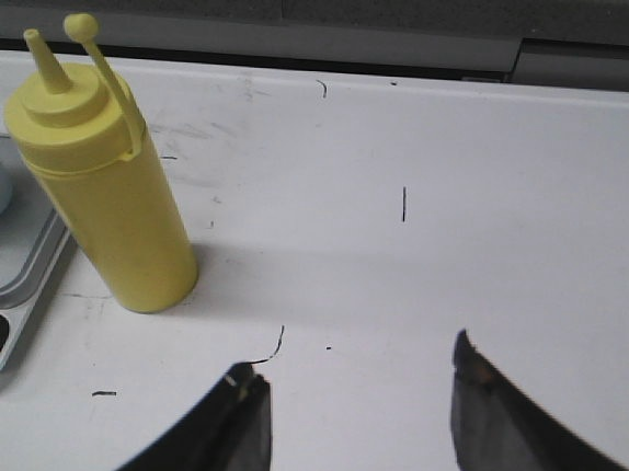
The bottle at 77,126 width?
approximately 5.9 cm

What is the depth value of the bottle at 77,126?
approximately 25.8 cm

